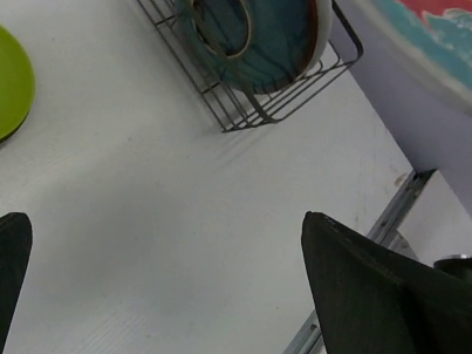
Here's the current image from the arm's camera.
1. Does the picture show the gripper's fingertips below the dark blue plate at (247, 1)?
Yes.
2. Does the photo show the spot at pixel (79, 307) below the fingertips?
Yes.
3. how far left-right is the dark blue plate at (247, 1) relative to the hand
3.0 inches to the right.
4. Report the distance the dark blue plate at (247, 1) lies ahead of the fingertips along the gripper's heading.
14.4 inches.
